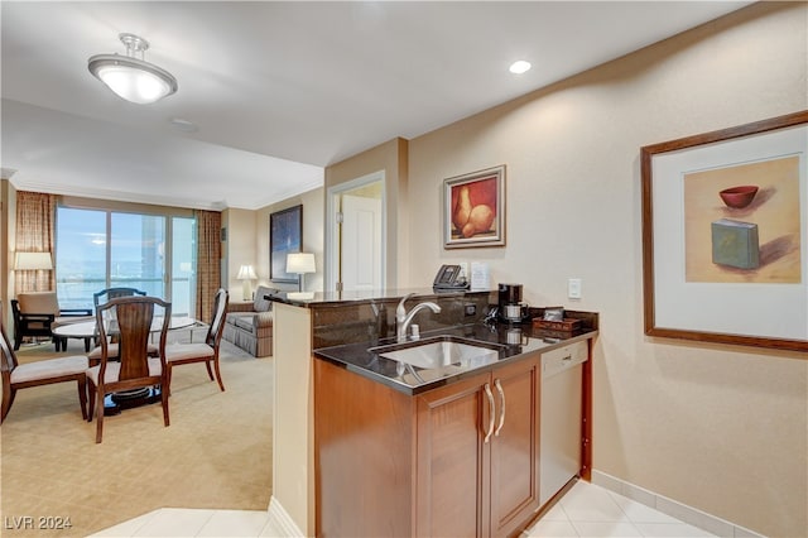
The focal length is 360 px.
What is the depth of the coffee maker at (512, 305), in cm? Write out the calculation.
Edge pixels: (512, 283), (512, 323)
Physical span ~ 26.4 cm
Span in pixels = 323 - 283 = 40 px
Distance from the camera = focal length * physical span / span in pixels = 360 * 26.4 / 40 = 237.6 cm
